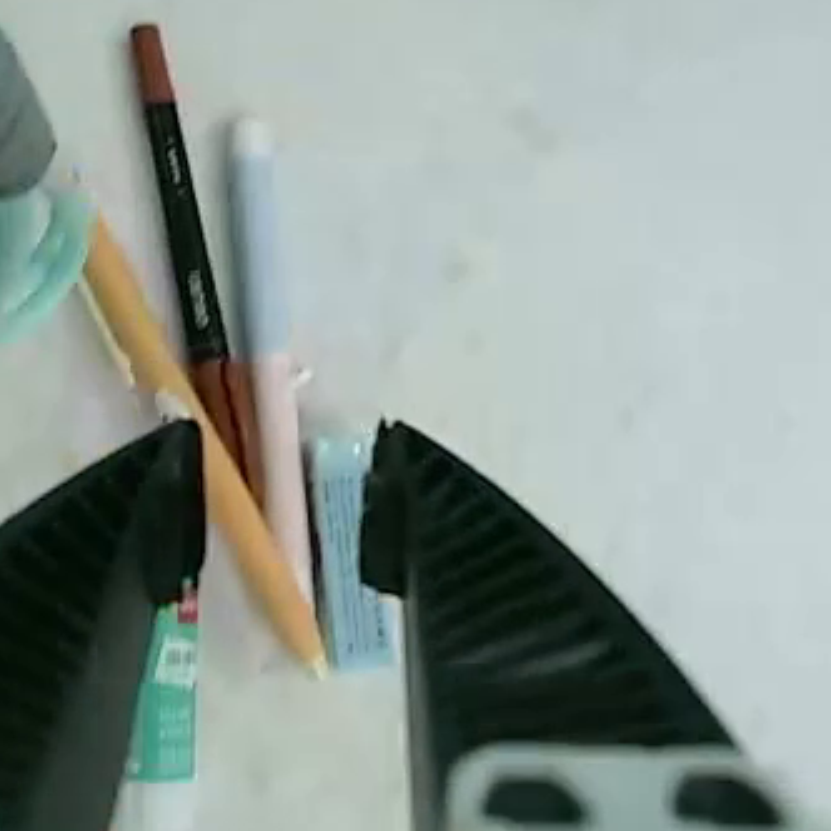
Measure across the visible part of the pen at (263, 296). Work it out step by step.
Physical size ~ 13.0 cm
Edges: (246, 118), (289, 564)
Apparent size = sqrt((289 - 246)**2 + (564 - 118)**2) = 448 px
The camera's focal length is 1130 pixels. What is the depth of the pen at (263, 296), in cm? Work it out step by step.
Depth = focal length * physical size / apparent size = 1130 * 13.0 / 448 = 32.8 cm
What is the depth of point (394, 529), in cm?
12.7
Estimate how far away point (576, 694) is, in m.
0.092
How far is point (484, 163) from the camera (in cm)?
35.3
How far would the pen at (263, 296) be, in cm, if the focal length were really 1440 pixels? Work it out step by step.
Depth = focal length * physical size / apparent size = 1440 * 13.0 / 448 = 41.8 cm
